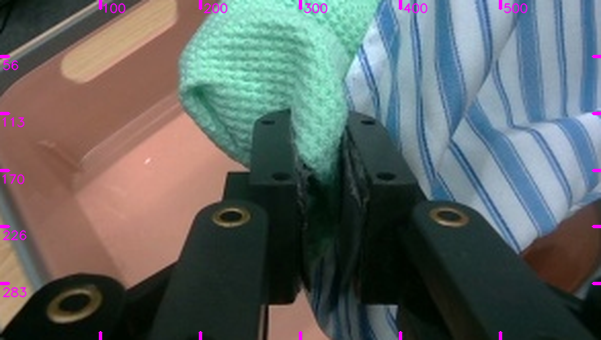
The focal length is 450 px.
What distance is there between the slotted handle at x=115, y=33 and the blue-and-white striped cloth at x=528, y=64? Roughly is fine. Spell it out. twenty-four centimetres
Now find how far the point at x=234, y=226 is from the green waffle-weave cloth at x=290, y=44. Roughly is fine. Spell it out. four centimetres
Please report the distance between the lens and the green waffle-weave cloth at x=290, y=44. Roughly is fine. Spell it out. nine centimetres
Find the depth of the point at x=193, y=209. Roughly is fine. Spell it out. twenty-eight centimetres
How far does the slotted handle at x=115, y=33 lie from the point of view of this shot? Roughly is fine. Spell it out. twenty-seven centimetres
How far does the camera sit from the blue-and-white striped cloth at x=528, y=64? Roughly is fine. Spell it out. thirteen centimetres
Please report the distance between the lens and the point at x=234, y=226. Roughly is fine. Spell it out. seven centimetres
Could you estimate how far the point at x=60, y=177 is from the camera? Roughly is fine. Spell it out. twenty-nine centimetres
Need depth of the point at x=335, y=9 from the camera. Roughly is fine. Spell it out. ten centimetres
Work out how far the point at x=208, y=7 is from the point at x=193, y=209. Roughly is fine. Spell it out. fourteen centimetres
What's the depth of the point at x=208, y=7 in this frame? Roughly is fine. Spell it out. thirty centimetres
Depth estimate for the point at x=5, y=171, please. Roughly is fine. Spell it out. twenty-two centimetres
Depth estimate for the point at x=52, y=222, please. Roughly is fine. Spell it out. twenty-three centimetres
